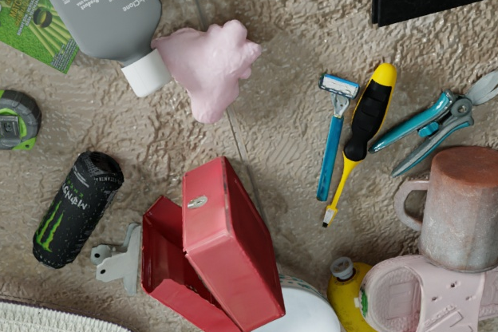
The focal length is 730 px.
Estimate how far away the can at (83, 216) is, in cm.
77.8
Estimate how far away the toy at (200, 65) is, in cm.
68.2
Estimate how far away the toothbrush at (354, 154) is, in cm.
75.5
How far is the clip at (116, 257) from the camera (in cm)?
84.1
